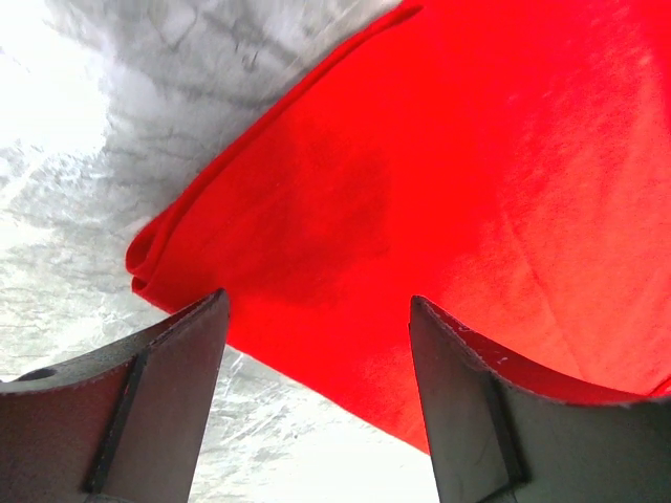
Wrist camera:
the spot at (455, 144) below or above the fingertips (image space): above
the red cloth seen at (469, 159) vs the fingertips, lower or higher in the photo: higher
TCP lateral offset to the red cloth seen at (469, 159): right 58mm
